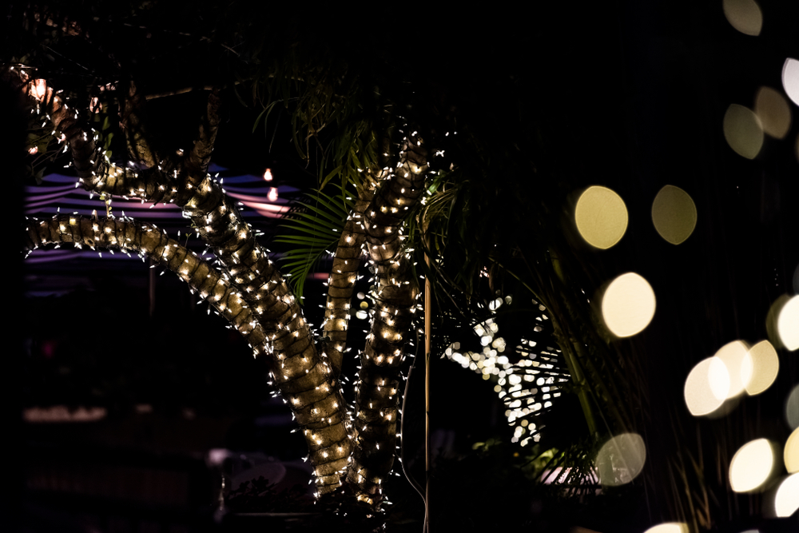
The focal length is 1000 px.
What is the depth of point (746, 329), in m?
3.244
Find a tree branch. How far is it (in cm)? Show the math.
Pixel: (385, 325)
Edge pixels: (369, 504), (411, 140)
Apparent span = √((411 - 369)² + (504 - 140)²) = 366 px
True span ≈ 165.1 cm
Depth = focal length · true span / apparent span = 1000 · 165.1 / 366 = 451.1 cm
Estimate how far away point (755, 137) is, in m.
3.254
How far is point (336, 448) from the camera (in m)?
4.654
